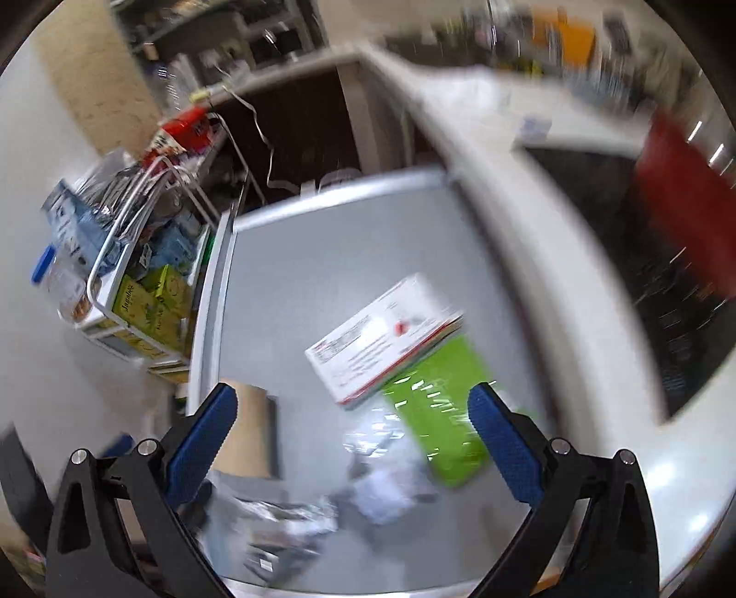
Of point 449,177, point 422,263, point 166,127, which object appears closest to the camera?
point 422,263

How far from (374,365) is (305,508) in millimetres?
153

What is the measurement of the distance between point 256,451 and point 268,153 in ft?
4.216

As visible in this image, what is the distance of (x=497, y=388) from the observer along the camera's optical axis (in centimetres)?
23.0

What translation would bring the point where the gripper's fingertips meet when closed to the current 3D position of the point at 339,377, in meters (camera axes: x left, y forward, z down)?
(0.015, 0.120, 0.024)

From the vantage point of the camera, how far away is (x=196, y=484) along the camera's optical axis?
0.068 meters

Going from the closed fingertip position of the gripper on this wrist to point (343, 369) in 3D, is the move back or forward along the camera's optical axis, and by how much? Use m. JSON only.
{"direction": "forward", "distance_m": 0.122}

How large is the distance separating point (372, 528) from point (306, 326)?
0.711 ft

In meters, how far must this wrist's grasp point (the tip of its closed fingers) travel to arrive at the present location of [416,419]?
0.126

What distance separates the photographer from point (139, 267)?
1.786 feet

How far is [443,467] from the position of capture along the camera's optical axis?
0.199 metres

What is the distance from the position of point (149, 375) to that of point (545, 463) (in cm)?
87.1

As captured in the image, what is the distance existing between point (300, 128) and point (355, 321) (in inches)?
46.16

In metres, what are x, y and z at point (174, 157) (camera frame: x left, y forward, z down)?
(0.587, 0.686, -0.498)

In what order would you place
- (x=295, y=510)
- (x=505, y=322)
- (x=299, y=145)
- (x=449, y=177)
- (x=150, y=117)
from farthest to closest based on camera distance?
(x=299, y=145) > (x=150, y=117) > (x=449, y=177) > (x=505, y=322) > (x=295, y=510)

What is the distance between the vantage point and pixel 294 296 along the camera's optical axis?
12.94 inches

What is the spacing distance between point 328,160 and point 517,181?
1.272 meters

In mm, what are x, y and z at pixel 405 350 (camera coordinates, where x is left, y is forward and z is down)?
(-45, 247, 35)

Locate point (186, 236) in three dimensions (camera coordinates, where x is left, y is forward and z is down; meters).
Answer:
(0.504, 0.725, -0.223)

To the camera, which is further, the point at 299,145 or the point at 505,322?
the point at 299,145

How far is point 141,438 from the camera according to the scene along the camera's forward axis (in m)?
0.540

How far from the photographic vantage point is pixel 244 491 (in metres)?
0.229

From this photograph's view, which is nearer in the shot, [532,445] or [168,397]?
[532,445]

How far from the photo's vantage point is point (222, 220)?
1.333 ft

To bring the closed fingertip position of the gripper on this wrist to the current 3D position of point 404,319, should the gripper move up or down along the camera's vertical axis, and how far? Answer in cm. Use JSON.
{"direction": "up", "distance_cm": 2.8}

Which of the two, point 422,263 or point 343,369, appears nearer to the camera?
point 343,369

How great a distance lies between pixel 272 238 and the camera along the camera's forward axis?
1.269 ft
